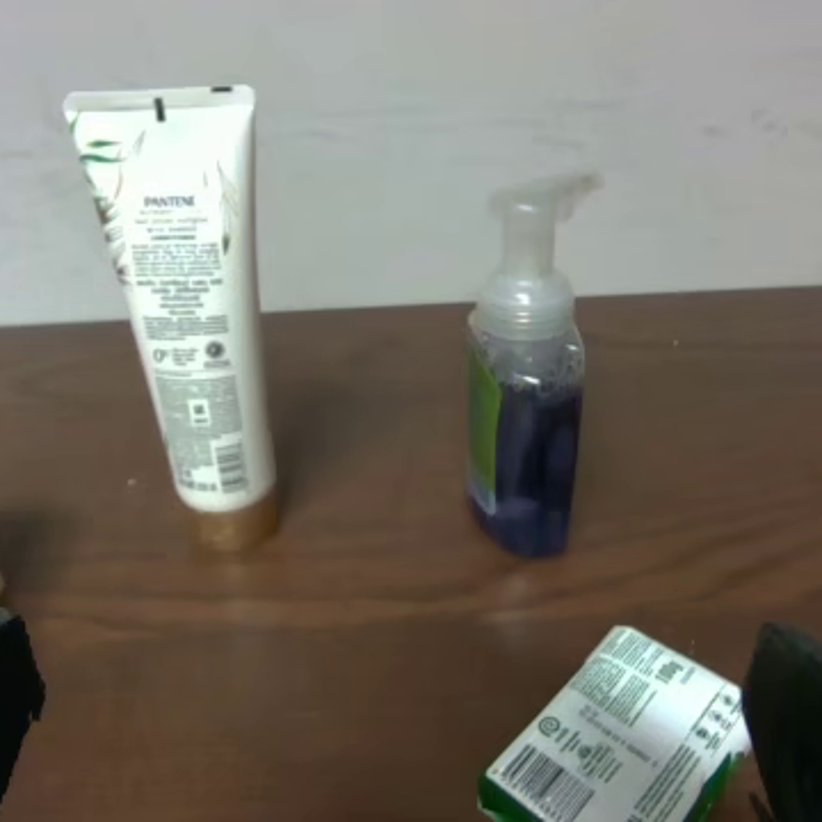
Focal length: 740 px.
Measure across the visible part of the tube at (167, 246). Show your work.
Physical span ≈ 18.1 cm
Edge pixels: (158, 90), (182, 498)
Span in pixels = √((182 - 158)² + (498 - 90)²) = 409 px
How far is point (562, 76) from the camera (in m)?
0.53
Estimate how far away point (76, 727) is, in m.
0.28
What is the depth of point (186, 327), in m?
0.31
